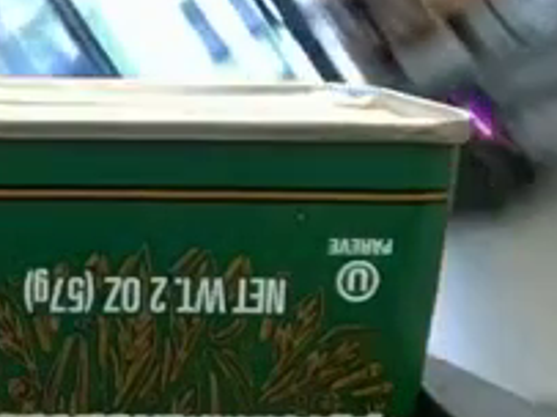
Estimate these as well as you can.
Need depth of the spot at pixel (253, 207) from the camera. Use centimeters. Around 8.1 cm
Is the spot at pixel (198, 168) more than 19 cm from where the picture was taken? Nope
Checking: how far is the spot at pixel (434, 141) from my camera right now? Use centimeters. Around 8.4 cm
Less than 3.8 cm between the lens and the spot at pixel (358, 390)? Nope
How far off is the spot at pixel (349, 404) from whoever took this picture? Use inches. Around 3.4 in
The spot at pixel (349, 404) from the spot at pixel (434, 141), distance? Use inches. Around 1.0 in
